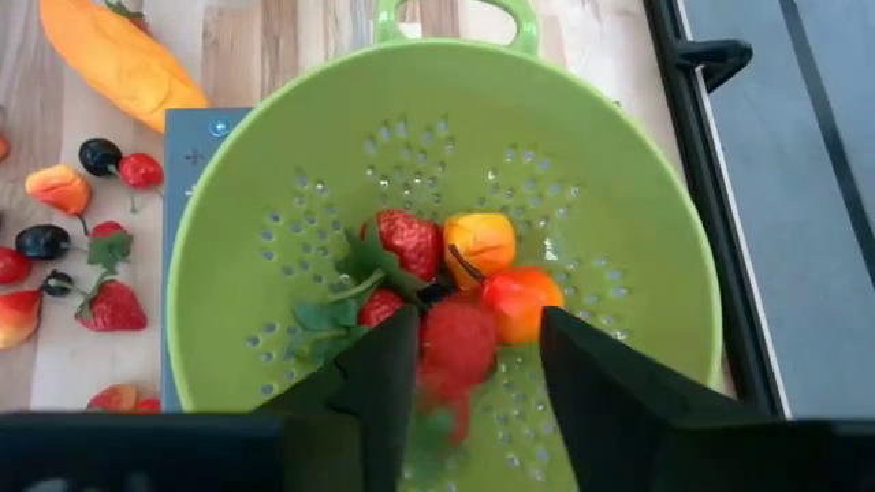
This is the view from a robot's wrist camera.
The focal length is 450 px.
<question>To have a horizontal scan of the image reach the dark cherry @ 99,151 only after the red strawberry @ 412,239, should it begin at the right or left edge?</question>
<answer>right</answer>
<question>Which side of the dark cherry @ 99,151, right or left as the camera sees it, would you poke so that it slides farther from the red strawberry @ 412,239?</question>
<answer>right</answer>
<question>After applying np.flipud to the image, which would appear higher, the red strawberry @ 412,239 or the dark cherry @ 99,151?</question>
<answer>the red strawberry</answer>
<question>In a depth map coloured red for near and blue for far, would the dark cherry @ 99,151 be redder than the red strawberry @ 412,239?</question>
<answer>no</answer>
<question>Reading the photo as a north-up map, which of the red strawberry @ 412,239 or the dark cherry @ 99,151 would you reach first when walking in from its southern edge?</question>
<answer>the red strawberry</answer>
